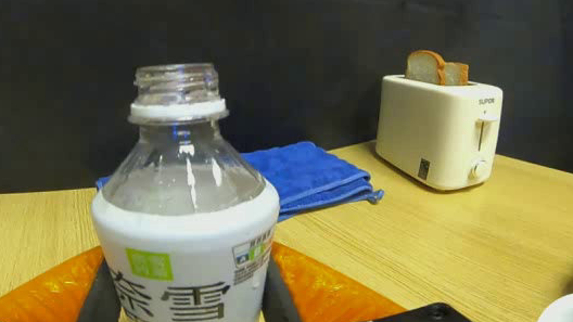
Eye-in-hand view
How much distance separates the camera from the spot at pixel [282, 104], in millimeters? 518 mm
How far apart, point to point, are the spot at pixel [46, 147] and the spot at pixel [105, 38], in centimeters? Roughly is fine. 18 cm
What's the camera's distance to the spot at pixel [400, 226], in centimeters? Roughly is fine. 37 cm
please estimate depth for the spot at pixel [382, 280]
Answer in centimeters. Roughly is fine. 28 cm
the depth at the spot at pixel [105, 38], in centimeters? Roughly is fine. 35 cm
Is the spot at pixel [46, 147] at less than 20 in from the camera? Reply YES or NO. YES
